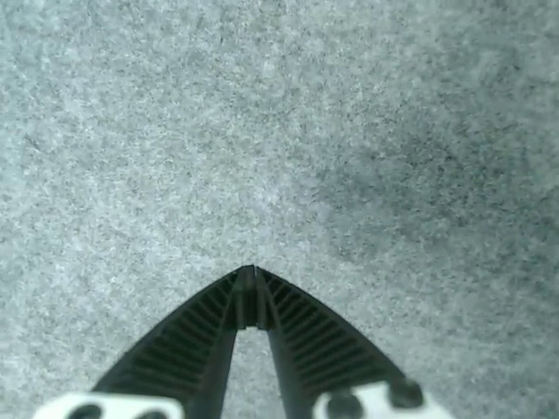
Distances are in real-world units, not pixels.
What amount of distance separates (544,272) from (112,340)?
0.698 feet

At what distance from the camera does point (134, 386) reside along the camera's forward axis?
81 mm

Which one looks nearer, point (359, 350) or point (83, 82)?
point (359, 350)

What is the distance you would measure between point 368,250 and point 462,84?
0.083m

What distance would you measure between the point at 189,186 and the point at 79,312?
87 millimetres

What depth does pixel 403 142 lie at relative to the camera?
17.5 centimetres

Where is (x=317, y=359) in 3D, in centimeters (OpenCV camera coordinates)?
(0.9, 3.3, 8.8)

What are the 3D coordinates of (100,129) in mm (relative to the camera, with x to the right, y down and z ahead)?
(-81, -37, 180)

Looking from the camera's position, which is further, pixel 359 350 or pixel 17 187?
pixel 17 187

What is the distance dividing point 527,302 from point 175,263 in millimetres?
169

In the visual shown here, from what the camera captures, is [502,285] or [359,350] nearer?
[359,350]

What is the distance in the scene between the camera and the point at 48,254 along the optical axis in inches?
7.62

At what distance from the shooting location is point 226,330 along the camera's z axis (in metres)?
0.105

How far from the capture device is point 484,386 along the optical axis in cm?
19.7

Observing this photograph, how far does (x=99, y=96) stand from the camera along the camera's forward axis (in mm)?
177

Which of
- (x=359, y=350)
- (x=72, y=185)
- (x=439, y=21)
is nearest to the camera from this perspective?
(x=359, y=350)

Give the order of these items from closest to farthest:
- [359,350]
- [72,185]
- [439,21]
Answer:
[359,350], [439,21], [72,185]

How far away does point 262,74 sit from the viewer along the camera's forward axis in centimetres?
17.3

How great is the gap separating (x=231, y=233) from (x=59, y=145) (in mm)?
88

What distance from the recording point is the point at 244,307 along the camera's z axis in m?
0.118

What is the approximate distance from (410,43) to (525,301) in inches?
5.15

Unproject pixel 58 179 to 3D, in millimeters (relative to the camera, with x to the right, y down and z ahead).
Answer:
(-103, -15, 186)

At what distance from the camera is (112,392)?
78mm
